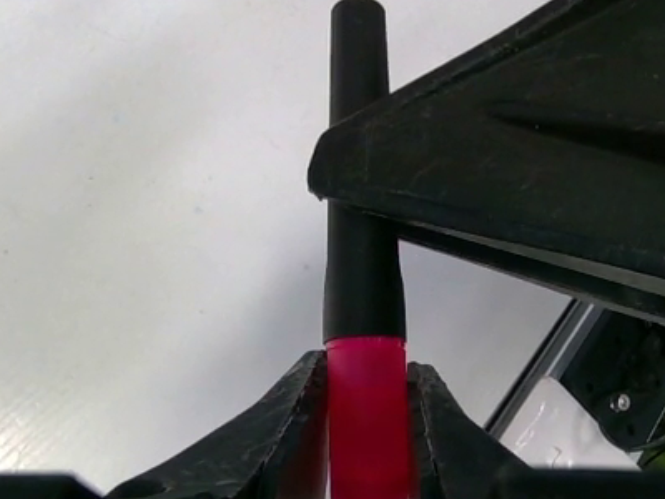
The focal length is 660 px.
Please compare the surface at (152, 300) and the surface at (286, 469) and say which is nearer to the camera. Reply in plain English. Answer: The closer one is the surface at (286, 469).
Which is the more faraway one, the surface at (14, 162) or the surface at (647, 180)? Reply in plain English. Answer: The surface at (14, 162) is deeper.
I'd like the distance from the camera to the surface at (639, 251). Reply in plain English. Answer: Somewhere near 95 mm.
What's the distance between the surface at (152, 300) and the surface at (639, 251)? Reply in plain English. Answer: Around 263 mm.
